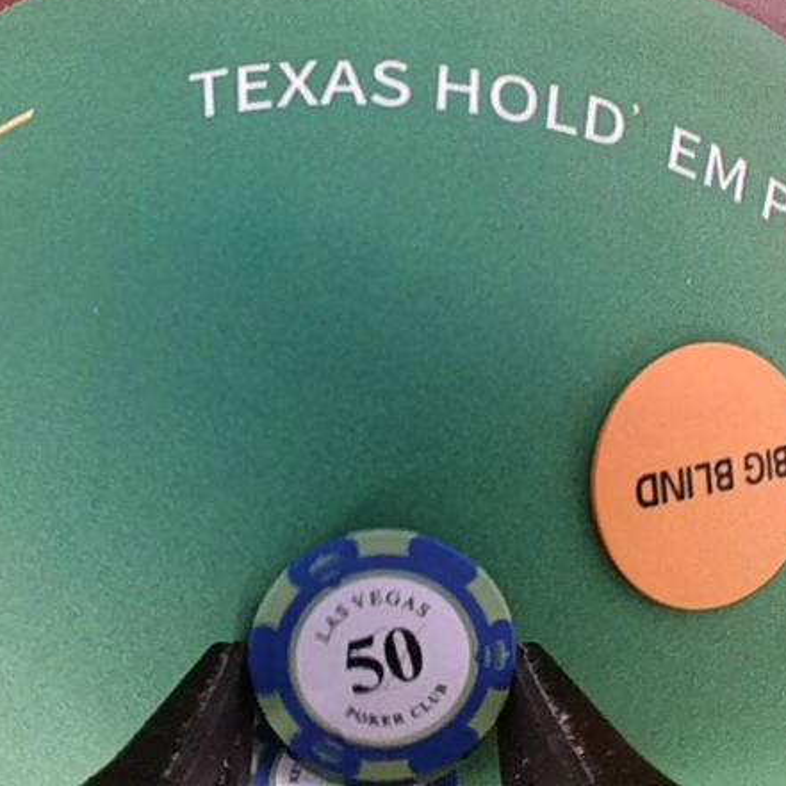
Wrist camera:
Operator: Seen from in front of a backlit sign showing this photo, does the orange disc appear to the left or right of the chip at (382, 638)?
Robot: right
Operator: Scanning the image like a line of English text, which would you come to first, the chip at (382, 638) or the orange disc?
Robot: the chip
